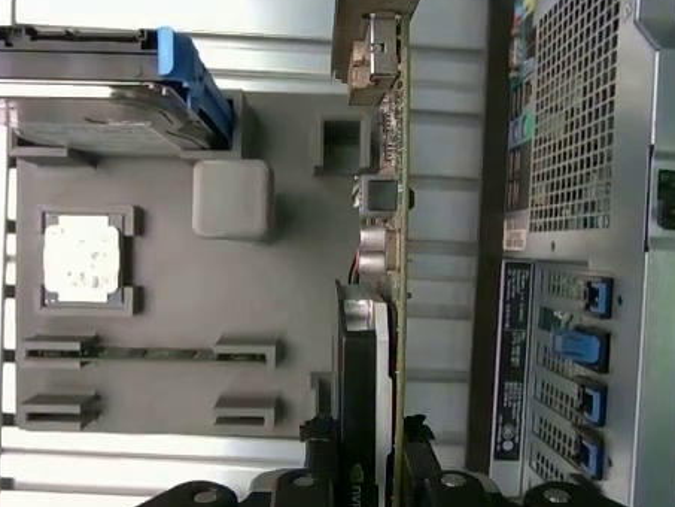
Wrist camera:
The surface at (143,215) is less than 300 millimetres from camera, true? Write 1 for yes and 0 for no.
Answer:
0
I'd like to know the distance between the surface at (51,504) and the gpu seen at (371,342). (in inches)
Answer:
~12.7 inches
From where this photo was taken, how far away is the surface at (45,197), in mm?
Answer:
That's 351 millimetres.
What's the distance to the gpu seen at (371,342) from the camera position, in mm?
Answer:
140 millimetres from the camera.
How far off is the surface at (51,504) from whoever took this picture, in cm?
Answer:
36.3 centimetres or so.
